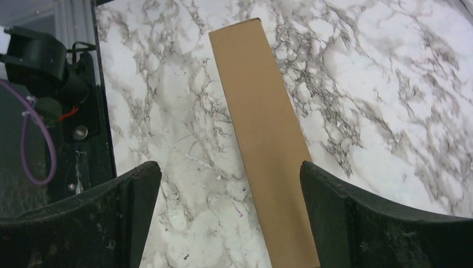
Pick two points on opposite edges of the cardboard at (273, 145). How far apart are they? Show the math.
Real size ≈ 6.0 cm
Edges: (241, 154), (303, 137)
Size in pixels = √((303 - 241)² + (154 - 137)²) = 64 px
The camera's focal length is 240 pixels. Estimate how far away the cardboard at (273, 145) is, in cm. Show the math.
Depth = focal length × real size / size in pixels = 240 × 6.0 / 64 = 22.5 cm
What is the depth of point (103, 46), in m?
0.53
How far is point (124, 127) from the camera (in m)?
0.46
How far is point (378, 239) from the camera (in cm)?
6.6
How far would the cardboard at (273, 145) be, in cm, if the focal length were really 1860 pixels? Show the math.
Depth = focal length × real size / size in pixels = 1860 × 6.0 / 64 = 174.4 cm
